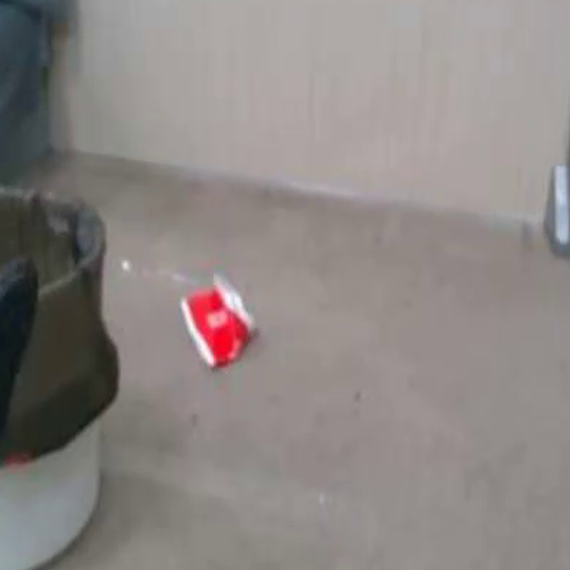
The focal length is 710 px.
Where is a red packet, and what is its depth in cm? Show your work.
Position in the image: (218, 318)
Endpoints: (190, 336), (244, 308)
Apparent span = √((244 − 190)² + (336 − 308)²) = 61 px
Actual span ≈ 9.1 cm
Distance from the camera = focal length × actual span ÷ apparent span = 710 × 9.1 ÷ 61 = 105.9 cm
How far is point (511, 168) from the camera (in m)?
1.54
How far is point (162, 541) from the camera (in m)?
0.80
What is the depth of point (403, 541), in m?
0.82
